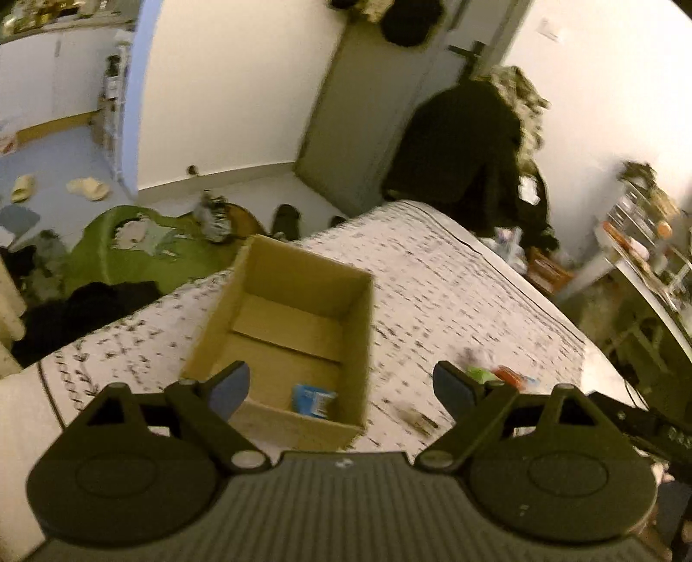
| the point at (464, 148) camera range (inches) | 27.2 |
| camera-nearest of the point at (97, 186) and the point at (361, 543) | point at (361, 543) |
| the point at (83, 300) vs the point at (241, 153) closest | point at (83, 300) |
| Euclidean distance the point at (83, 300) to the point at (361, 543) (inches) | 36.6 |
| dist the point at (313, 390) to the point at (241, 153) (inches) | 53.7 |
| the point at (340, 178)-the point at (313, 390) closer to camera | point at (313, 390) |
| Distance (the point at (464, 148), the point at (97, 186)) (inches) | 54.0 |
